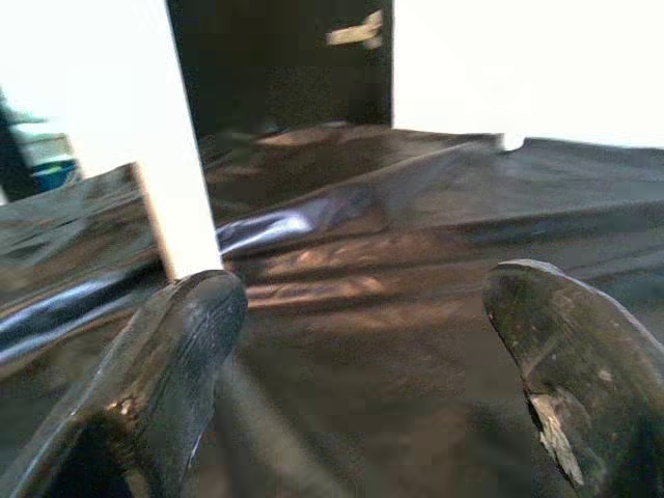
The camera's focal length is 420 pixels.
Could you estimate how far the spot at column 178, row 473 is from the camera?
A) 6.7 cm B) 13.7 cm
A
Distance, the spot at column 595, row 356 to the spot at column 174, row 314?
A) 12.1 cm B) 7.0 cm
B
How distant is the spot at column 597, row 405 from the spot at column 128, row 384?
A) 7.2 cm B) 1.8 cm C) 0.9 cm D) 3.6 cm
A
Estimate the distance between the camera and the spot at column 192, row 408.
A) 4.7 cm B) 1.9 cm C) 7.3 cm D) 3.0 cm
C
